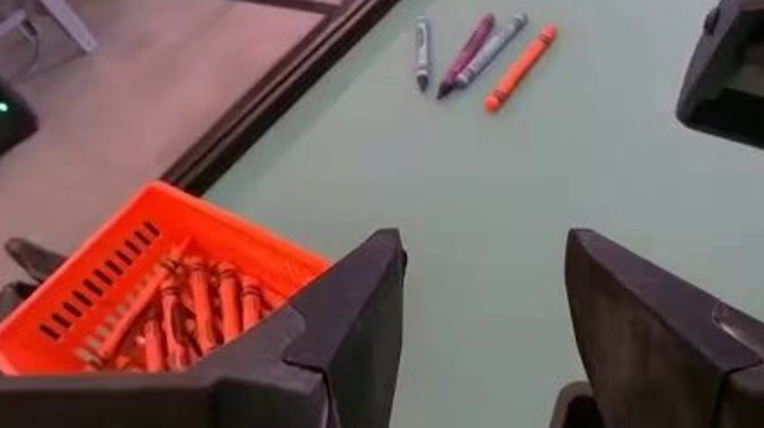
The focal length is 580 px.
The straight-line distance between the gripper tips and the orange crayon at <538, 45> is 29.0 cm.
